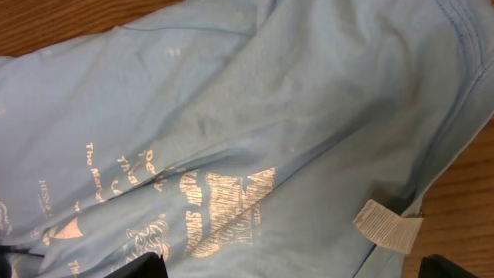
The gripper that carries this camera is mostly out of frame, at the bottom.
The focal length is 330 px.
what depth is the small white label at pixel (389,225) at
Give it in cm. -> 21.7 cm
Does reaching the small white label at pixel (389,225) mean moving the hand left or right? -> right
